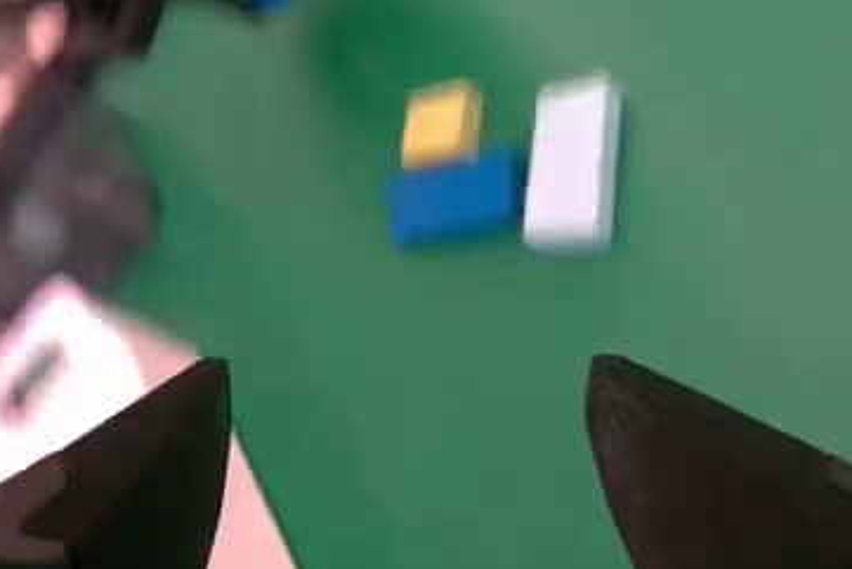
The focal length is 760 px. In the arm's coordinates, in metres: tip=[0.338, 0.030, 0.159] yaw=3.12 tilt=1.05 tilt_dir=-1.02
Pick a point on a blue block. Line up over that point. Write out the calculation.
Blue block: pixel (456, 201)
Where the gripper would land: (761, 504)
Gap right in the image ≈ -0.083 m
Gap up in the image ≈ 0.125 m
Image right, in the arm's axes = (cos(yaw), sin(yaw)) = (cos(3.12), sin(3.12)) = (-1.000, 0.022)
Image up, in the arm's axes = (-sin(yaw), cos(yaw)) = (-0.022, -1.000)
Move = gap right × image right + gap up × image up = -0.083 × (-1.000, 0.022) + 0.125 × (-0.022, -1.000) = (0.080, -0.127) m
Target = tip + move = (0.338, 0.030) + (0.080, -0.127) = (0.418, -0.097) m
Distance to move = √(0.080² + (-0.127)²) = 0.150 m
Lined up before the move (within 0.02 m)? 0.150 ≥ 0.02, so no
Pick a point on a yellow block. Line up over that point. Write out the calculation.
Yellow block: pixel (440, 135)
Where the gripper would land: (761, 504)
Gap right in the image ≈ -0.087 m
Gap up in the image ≈ 0.159 m
Image right, in the arm's axes = (cos(yaw), sin(yaw)) = (cos(3.12), sin(3.12)) = (-1.000, 0.022)
Image up, in the arm's axes = (-sin(yaw), cos(yaw)) = (-0.022, -1.000)
Move = gap right × image right + gap up × image up = -0.087 × (-1.000, 0.022) + 0.159 × (-0.022, -1.000) = (0.084, -0.161) m
Target = tip + move = (0.338, 0.030) + (0.084, -0.161) = (0.422, -0.131) m
Distance to move = √(0.084² + (-0.161)²) = 0.182 m
Lined up before the move (within 0.02 m)? 0.182 ≥ 0.02, so no
